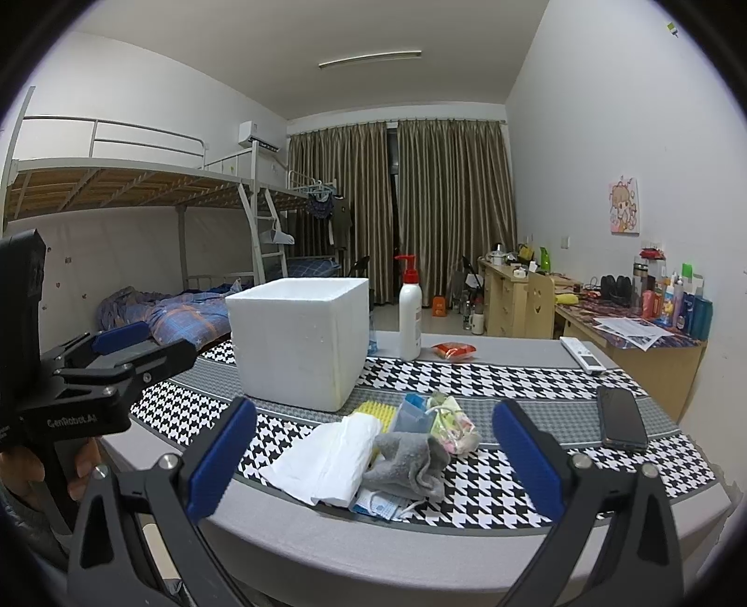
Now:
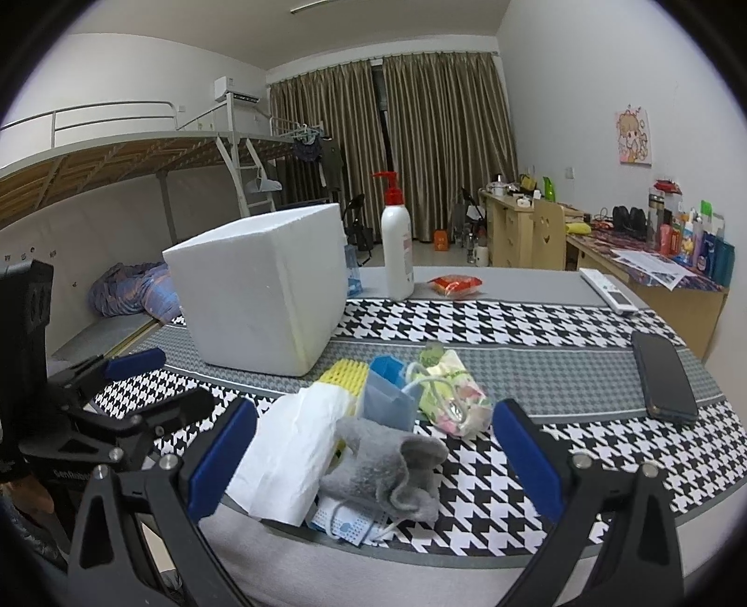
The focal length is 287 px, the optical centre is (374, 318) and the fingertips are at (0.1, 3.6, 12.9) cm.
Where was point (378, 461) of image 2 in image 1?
[413, 449]
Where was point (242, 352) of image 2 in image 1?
[286, 389]
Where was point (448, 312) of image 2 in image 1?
[448, 371]
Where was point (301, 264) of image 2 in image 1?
[345, 326]
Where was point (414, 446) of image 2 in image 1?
[432, 445]
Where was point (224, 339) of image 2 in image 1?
[273, 378]
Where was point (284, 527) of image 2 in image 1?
[332, 510]
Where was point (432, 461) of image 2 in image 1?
[439, 464]
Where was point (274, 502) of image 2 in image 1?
[334, 486]
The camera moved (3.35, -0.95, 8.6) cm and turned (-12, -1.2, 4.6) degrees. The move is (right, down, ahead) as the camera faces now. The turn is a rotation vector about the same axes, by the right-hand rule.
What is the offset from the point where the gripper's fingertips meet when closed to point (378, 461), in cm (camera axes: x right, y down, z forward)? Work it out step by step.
Same point in image 1: (413, 449)
Lens distortion: small
Without the rotation = (413, 449) rotated by (12, 1.2, -4.6) degrees = (424, 379)
Shift in y = 379 - 461 = -82 px
Pixels from centre = 379 - 318 = 61 px
Depth = (focal length * move down - pixels from centre * move ahead) / shift = (287 * (-0.95) - 61 * 8.6) / (-82) = (-272.65 - 524.6) / (-82) = -797.25 / (-82) = 9.7 cm
Right of the camera ~ 0.1 cm
Down from the camera ~ 5.3 cm
Offset = (right, down, depth) - fingertips = (0.1, 5.3, 9.7) - (0.1, 3.6, 12.9) = (0.0, 1.7, -3.2) cm
Between the fingers? maybe
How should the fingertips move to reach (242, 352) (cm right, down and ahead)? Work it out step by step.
Same point in image 1: (286, 389)
Lens distortion: too large to triangulate
Depth ~ 25.6 cm
Right of the camera ~ -12.8 cm
Down from the camera ~ 3.3 cm
Offset = (right, down, depth) - fingertips = (-12.8, 3.3, 25.6) - (0.1, 3.6, 12.9) = (-12.9, -0.3, 12.7) cm
Between the fingers? no
